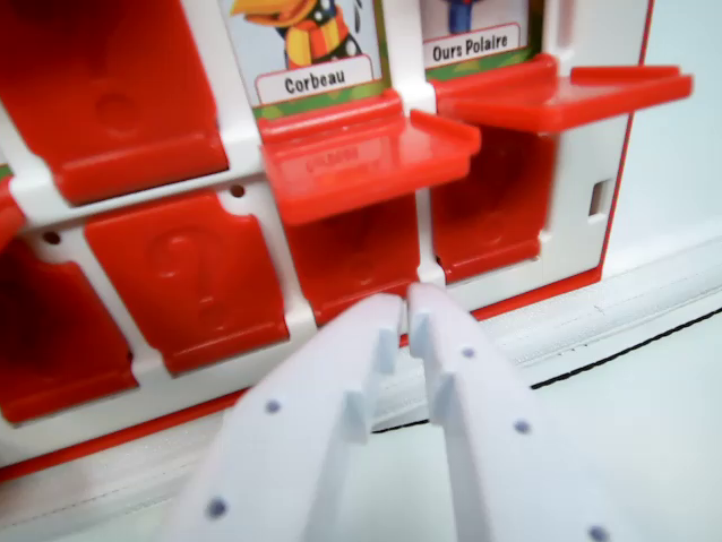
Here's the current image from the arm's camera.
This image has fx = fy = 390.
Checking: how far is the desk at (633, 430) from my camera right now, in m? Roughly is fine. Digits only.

0.12

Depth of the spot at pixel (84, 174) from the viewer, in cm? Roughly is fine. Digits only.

6

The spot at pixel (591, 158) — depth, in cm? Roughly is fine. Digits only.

9

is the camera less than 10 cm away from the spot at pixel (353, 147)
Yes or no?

Yes

